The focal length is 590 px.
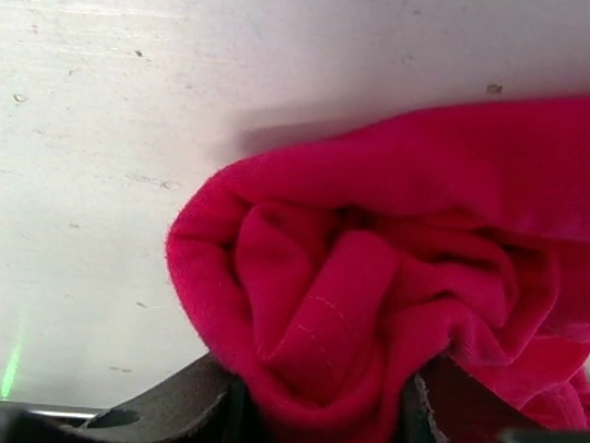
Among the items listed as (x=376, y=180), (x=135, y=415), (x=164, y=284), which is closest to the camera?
(x=135, y=415)

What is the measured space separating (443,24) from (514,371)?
0.097m

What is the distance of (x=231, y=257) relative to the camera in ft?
0.369

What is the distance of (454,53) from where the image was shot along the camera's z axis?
0.096m

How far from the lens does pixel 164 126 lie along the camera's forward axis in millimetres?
121

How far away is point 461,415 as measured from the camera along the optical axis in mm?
76

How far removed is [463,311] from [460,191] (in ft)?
0.080

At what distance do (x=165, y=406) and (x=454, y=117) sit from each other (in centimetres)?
6.5

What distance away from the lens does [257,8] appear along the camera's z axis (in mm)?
93

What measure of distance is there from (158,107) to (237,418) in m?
0.065

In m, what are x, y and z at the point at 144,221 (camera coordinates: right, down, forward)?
(-0.037, 0.000, 0.154)

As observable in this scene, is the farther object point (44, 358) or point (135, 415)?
point (44, 358)

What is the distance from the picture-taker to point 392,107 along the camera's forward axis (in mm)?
108

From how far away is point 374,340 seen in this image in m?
0.103

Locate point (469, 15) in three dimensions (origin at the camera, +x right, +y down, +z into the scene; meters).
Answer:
(0.027, -0.032, 0.089)

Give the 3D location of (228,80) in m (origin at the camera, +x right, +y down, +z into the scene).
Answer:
(-0.011, -0.025, 0.108)

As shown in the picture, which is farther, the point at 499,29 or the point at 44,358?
the point at 44,358

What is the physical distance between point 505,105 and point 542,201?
0.018 metres

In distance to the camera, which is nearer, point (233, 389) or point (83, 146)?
point (233, 389)

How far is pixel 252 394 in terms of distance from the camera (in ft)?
0.284

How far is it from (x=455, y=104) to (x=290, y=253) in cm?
4.0

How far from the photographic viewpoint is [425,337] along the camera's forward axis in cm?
10.3

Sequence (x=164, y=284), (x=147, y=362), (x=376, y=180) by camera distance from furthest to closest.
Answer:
1. (x=147, y=362)
2. (x=164, y=284)
3. (x=376, y=180)
